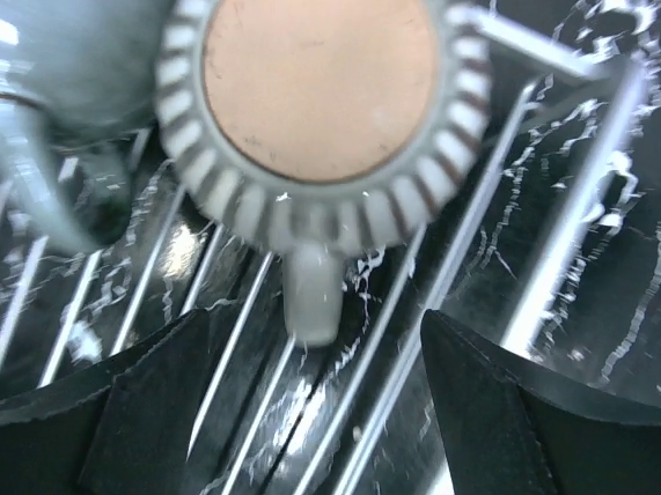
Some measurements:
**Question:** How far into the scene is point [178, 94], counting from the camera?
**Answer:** Roughly 4.5 in.

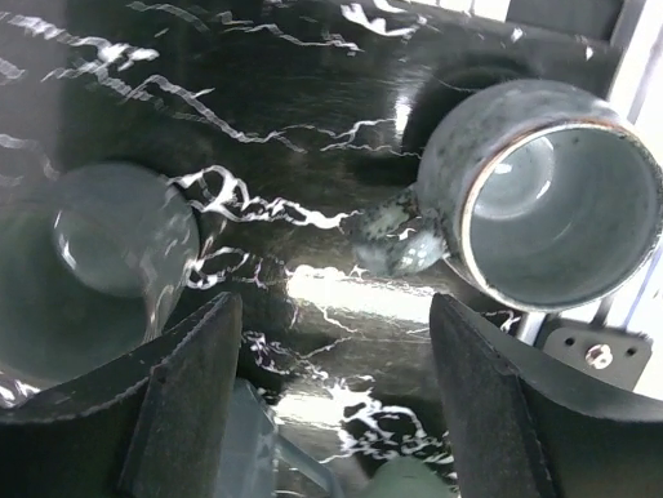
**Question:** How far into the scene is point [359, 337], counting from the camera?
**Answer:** Roughly 12.5 in.

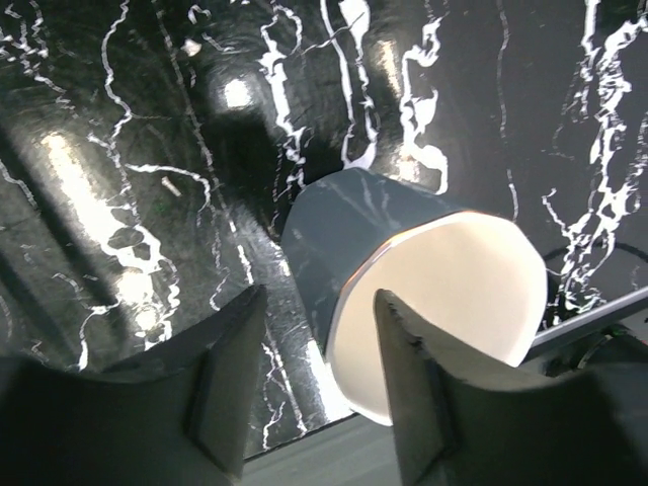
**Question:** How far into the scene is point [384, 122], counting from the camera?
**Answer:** Roughly 8.5 in.

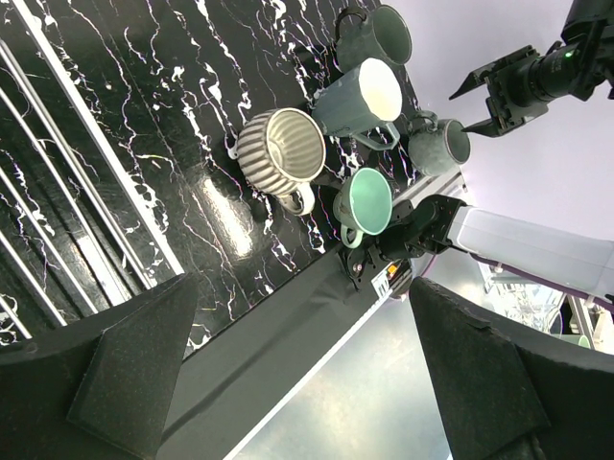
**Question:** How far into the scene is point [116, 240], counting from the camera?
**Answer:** Roughly 14.7 in.

